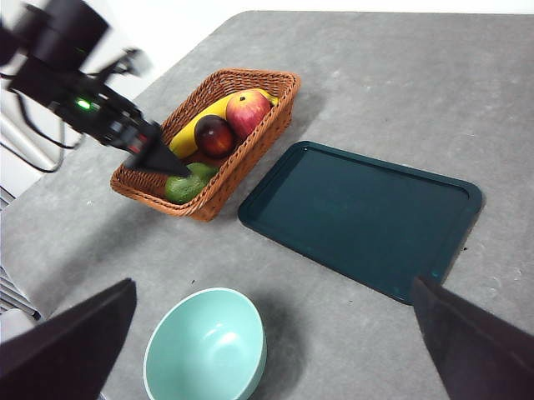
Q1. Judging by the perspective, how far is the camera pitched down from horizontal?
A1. Approximately 46 degrees.

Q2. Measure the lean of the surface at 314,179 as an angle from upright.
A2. Approximately 90 degrees.

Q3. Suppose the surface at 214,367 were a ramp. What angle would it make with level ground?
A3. Approximately 6 degrees.

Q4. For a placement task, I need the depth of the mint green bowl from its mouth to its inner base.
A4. Approximately 5.0 cm.

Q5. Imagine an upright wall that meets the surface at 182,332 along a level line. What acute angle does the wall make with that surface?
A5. Approximately 24 degrees.

